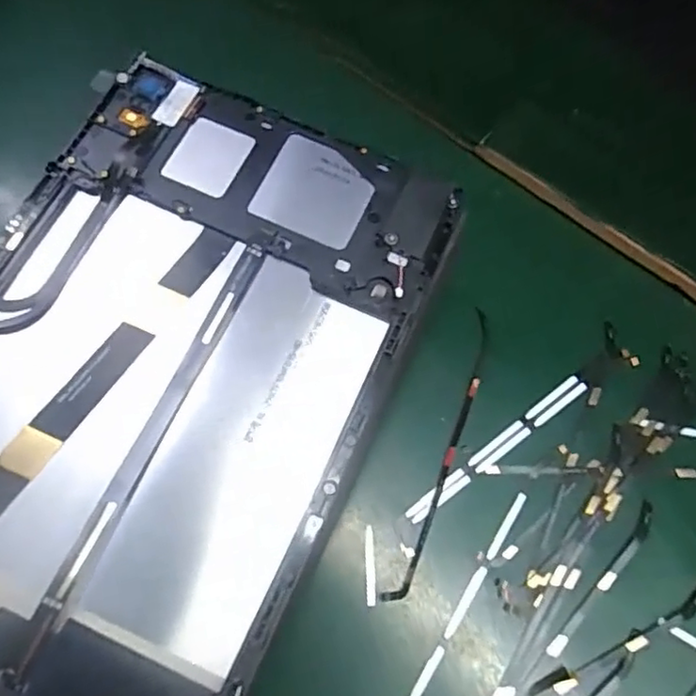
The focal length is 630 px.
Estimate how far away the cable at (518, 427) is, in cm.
28.6
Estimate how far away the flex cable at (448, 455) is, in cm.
27.9
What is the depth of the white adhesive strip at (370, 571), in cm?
26.1
